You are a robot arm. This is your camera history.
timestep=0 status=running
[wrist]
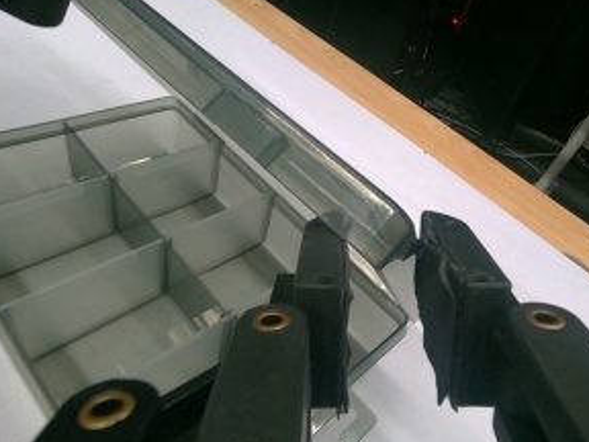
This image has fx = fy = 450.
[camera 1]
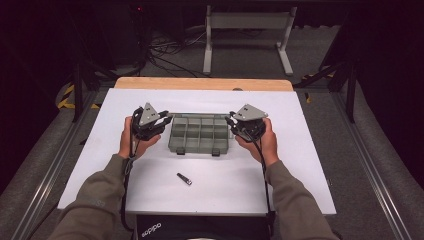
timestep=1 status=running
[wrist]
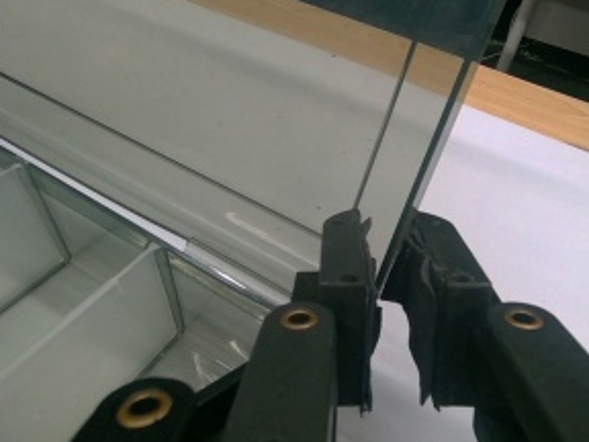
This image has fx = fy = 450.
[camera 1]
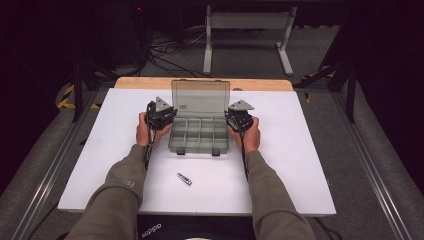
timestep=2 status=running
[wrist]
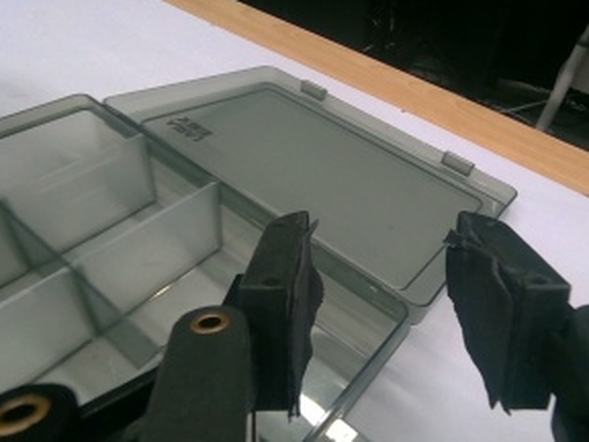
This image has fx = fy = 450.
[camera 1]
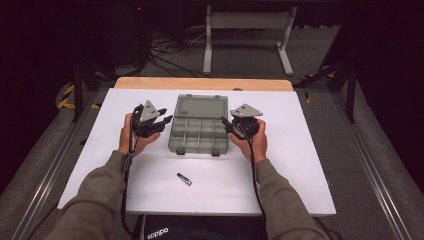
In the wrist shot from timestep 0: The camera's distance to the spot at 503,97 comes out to 152.1 cm.
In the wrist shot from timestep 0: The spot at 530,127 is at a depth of 187.8 cm.
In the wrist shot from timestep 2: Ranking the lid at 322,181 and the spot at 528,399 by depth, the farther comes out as the lid at 322,181.
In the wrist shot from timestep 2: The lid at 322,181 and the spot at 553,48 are 163.3 cm apart.
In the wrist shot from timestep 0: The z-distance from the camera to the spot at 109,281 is 19.8 cm.
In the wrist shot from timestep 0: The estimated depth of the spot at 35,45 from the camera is 36.3 cm.
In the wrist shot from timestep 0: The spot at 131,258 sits 19.7 cm from the camera.
